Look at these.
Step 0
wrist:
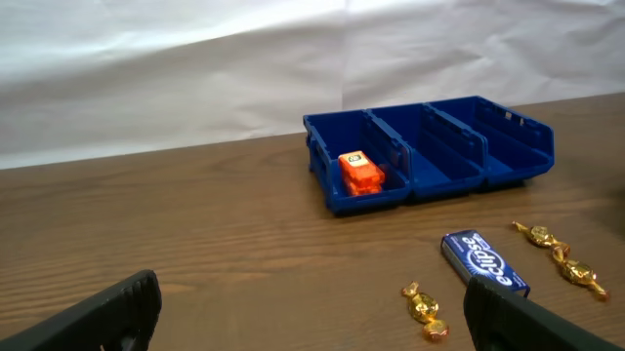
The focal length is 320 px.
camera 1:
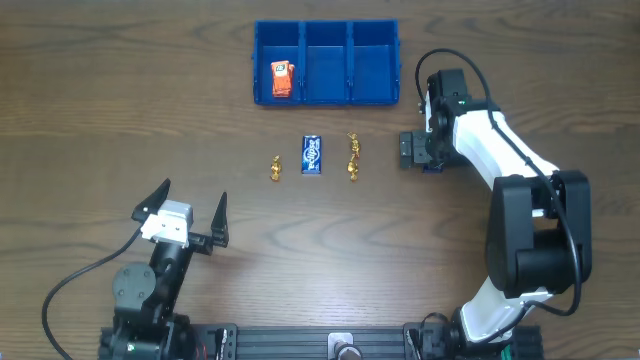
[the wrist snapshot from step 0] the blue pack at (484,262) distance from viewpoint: 29.2 centimeters
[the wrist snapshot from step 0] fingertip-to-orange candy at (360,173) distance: 31.3 centimeters
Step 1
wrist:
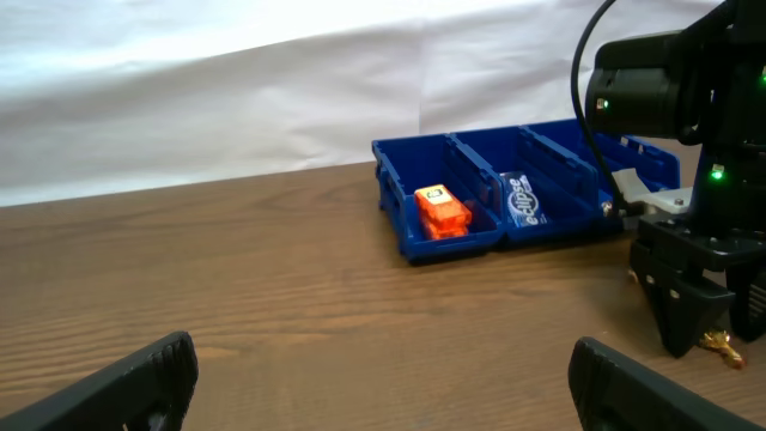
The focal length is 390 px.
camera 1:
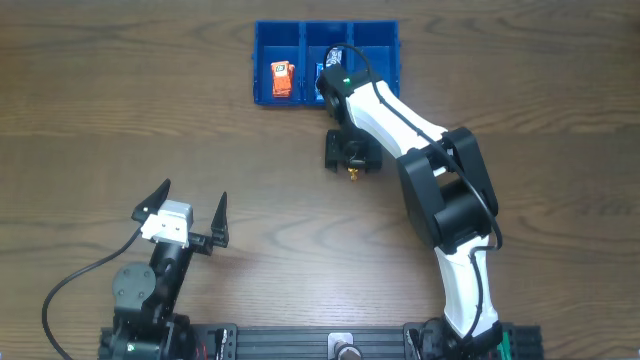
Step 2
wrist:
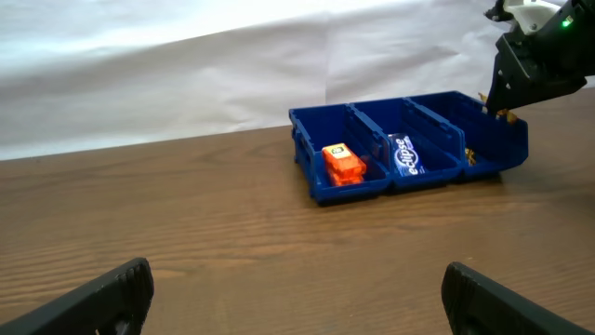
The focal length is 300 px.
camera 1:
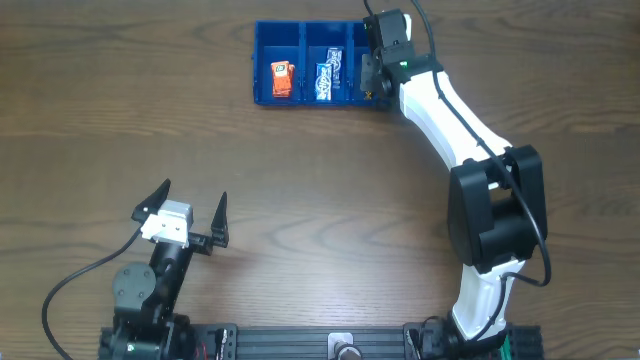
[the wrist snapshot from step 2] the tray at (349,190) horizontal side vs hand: right
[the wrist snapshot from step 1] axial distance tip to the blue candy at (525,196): 32.7 centimeters
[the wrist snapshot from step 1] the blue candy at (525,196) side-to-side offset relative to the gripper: right 14.3 centimeters
